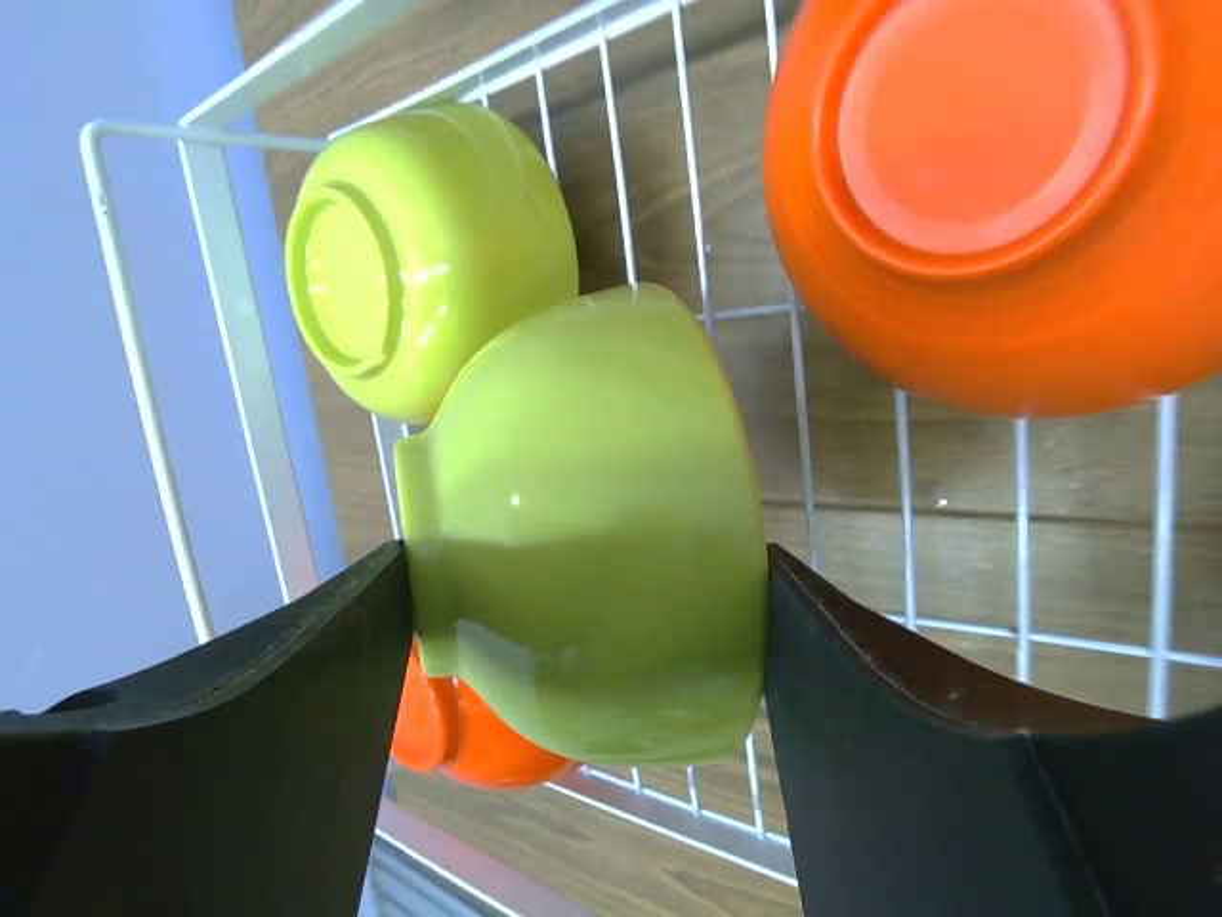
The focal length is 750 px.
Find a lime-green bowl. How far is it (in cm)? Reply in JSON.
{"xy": [430, 230], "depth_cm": 21.2}
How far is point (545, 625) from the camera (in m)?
0.126
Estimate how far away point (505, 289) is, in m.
0.222
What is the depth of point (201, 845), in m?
0.072
